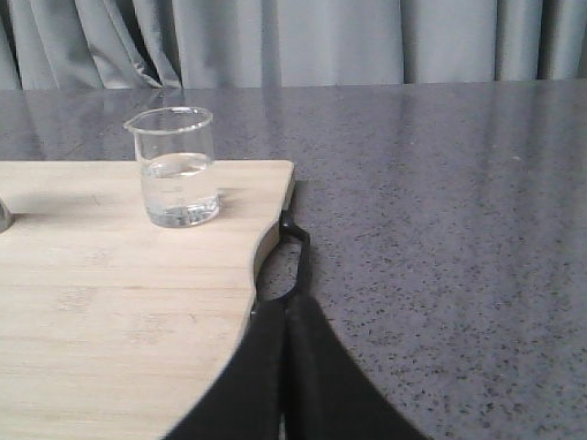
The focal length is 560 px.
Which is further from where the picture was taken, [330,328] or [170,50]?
[170,50]

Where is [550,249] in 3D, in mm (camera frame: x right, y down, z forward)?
(147, 16, 326)

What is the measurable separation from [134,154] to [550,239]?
0.356 m

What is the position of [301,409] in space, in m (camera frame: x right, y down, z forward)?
(0.001, 0.027, 0.083)

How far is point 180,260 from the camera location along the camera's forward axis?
0.296 meters

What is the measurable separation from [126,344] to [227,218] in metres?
0.122

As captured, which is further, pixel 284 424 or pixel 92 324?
pixel 92 324

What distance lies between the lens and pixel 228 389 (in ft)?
0.268

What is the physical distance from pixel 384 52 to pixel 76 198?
0.459 meters

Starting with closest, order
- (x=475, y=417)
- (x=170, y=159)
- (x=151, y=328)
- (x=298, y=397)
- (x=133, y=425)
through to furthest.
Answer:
(x=298, y=397)
(x=133, y=425)
(x=475, y=417)
(x=151, y=328)
(x=170, y=159)

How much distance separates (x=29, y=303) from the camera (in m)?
0.267

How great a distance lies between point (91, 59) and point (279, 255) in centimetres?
56.1

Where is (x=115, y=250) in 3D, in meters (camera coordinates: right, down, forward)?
(-0.097, 0.016, 0.310)

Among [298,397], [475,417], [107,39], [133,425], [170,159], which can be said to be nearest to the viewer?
[298,397]

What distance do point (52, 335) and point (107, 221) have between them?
11.3cm

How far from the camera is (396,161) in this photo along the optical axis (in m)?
0.468

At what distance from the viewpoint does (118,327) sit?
0.246 metres

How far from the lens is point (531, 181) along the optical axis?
0.417 m

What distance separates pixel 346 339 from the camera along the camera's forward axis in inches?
10.32

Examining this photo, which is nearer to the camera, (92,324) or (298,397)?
(298,397)

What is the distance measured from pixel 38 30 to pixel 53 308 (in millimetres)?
596

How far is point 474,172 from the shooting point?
438 mm

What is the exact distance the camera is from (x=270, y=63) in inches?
29.52
